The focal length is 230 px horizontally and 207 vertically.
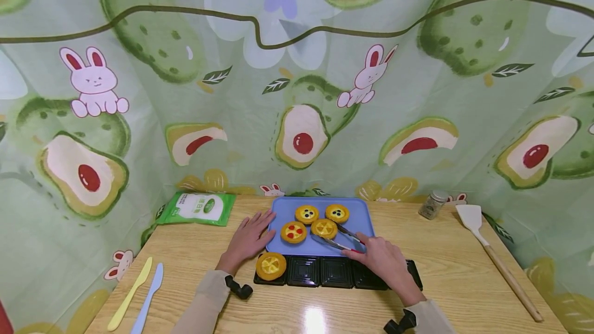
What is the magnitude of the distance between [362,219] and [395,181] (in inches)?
6.35

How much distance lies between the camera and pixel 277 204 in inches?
29.24

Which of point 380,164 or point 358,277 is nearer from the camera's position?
point 358,277

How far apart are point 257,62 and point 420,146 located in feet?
1.463

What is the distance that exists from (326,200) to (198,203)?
1.357 ft

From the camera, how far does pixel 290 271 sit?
0.568 m

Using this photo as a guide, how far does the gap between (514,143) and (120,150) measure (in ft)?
3.109

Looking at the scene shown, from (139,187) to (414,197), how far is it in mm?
809

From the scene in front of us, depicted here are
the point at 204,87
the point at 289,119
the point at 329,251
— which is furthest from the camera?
the point at 329,251

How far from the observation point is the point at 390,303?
0.514 meters

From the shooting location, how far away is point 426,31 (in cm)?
40.9

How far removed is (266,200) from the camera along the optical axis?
2.526 ft

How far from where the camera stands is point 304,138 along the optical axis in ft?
1.838

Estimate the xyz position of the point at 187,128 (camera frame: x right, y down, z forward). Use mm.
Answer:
(-263, -103, 555)

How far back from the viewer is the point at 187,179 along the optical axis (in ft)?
2.477

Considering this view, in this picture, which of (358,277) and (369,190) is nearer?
(358,277)

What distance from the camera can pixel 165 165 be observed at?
68.8 cm

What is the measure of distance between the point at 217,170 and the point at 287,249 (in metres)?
0.337

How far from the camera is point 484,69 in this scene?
442 mm

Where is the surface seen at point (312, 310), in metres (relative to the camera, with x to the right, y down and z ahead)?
(0.036, 0.352, 0.503)

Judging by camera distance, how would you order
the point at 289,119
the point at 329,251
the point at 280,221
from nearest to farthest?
the point at 289,119, the point at 329,251, the point at 280,221

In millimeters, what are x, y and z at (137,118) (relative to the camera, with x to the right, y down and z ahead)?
(-377, -129, 544)

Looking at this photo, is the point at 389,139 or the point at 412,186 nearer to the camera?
the point at 389,139
